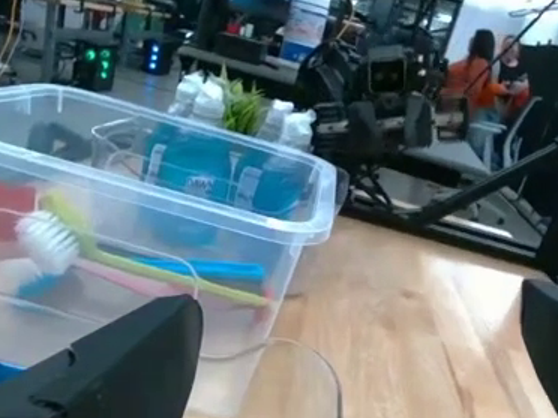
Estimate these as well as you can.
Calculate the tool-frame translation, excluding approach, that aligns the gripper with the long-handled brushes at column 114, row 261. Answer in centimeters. left: 12.2 cm, down: 6.3 cm
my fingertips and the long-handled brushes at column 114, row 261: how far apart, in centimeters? around 20.5 cm
